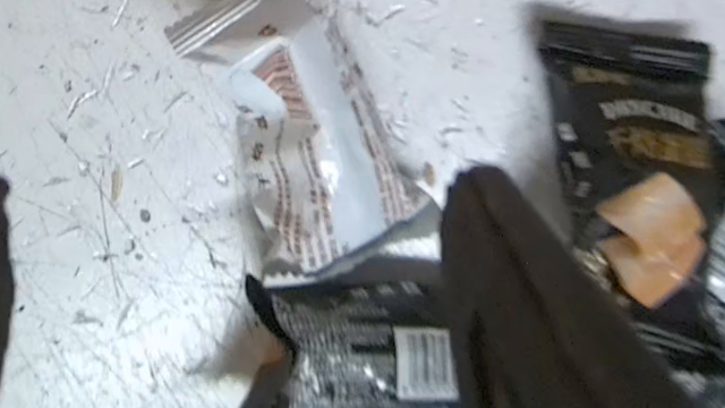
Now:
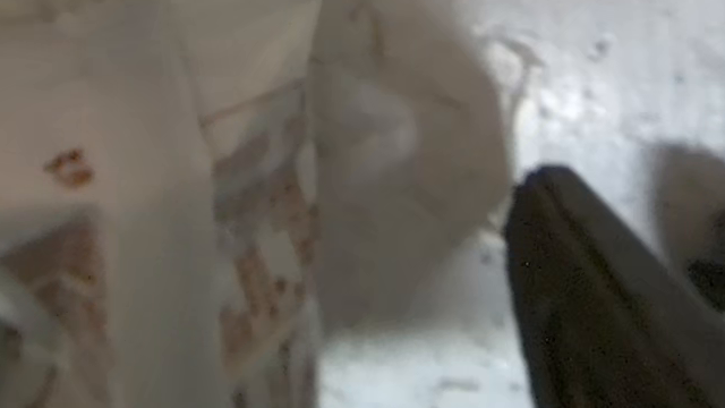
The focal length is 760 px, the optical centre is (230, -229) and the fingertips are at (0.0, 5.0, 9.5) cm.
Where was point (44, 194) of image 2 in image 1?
[262, 41]
